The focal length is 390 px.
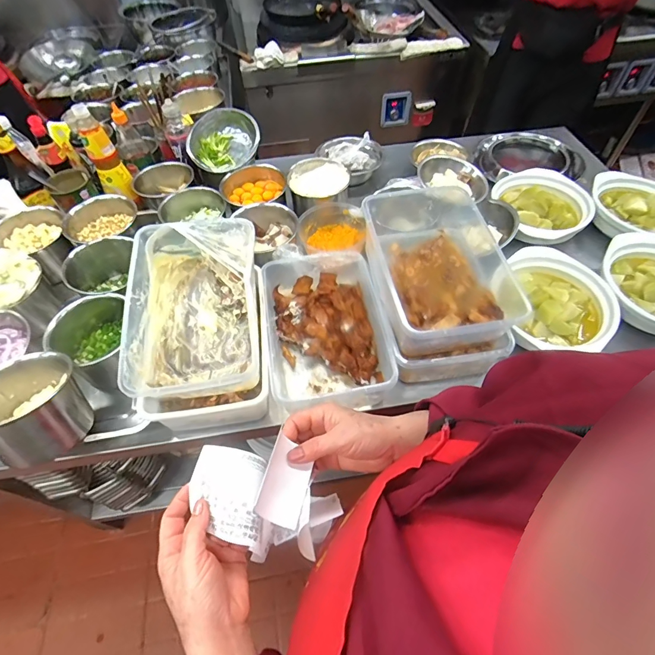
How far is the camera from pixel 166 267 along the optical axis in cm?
73.9

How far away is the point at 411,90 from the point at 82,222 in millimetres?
1487

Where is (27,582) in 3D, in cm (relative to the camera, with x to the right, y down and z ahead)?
(-91.8, 78.0, 118.5)

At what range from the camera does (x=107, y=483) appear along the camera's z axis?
0.968 m

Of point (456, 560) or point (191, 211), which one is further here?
point (191, 211)

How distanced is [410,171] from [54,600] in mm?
1644

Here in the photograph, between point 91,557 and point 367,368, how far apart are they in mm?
1156

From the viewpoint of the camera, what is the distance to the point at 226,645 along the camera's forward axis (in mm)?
311

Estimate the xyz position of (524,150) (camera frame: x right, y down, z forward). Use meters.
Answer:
(0.563, -0.507, 1.108)

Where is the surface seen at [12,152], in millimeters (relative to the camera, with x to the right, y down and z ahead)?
(-711, -395, 875)

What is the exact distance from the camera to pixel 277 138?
185.2cm

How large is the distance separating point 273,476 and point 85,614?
3.994 ft

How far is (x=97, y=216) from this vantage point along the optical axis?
2.980 ft

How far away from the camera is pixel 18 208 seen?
1.026m

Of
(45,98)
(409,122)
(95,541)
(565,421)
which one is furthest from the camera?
(409,122)

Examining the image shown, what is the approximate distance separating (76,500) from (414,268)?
1100 millimetres

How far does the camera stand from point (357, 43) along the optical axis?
1.622m

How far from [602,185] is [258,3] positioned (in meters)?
1.961

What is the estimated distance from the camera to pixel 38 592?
46.31 inches

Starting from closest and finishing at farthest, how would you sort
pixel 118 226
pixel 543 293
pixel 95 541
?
1. pixel 543 293
2. pixel 118 226
3. pixel 95 541

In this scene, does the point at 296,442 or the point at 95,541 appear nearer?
the point at 296,442

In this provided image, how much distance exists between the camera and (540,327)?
0.722 metres

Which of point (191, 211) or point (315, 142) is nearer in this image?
point (191, 211)
